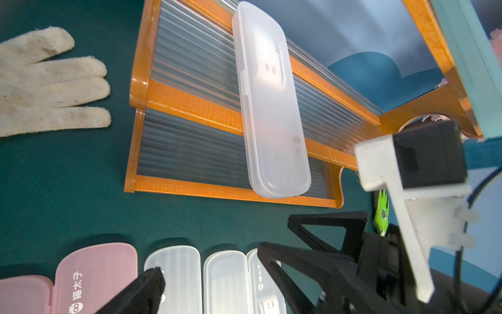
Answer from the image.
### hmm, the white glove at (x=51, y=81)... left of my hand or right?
Left.

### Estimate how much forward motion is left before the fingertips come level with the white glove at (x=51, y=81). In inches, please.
7.1 inches.

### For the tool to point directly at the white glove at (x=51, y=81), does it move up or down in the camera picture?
Up.

